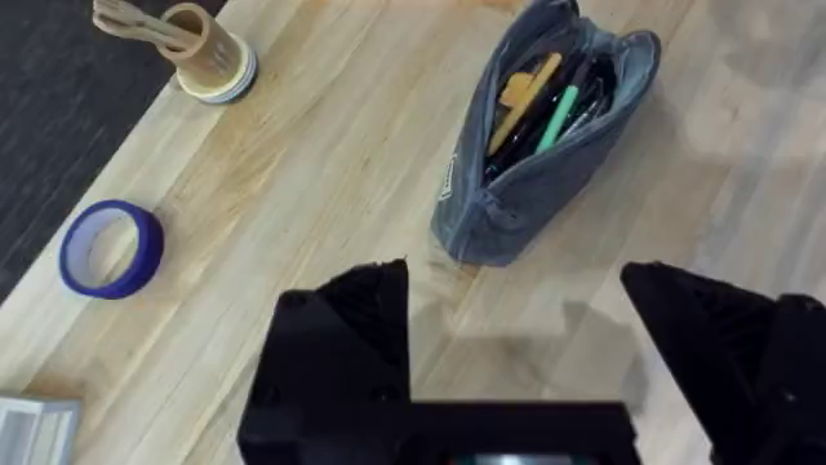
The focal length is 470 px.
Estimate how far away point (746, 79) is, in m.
0.408
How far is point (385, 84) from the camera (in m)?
0.474
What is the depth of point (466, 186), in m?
0.343
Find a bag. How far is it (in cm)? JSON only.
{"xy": [518, 194], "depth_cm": 35.0}
